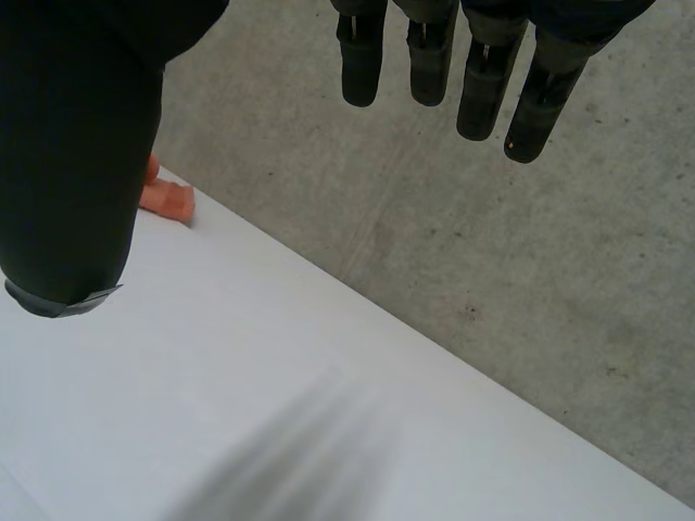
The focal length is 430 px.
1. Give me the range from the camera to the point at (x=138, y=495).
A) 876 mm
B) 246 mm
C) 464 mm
B
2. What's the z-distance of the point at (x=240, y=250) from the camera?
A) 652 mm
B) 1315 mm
A
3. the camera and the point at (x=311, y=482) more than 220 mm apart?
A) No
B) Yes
B
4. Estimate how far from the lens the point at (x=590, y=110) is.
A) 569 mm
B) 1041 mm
A
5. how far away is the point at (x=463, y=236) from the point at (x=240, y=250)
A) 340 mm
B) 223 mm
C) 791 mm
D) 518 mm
A
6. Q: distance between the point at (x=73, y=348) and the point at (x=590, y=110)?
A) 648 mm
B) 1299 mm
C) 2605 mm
A
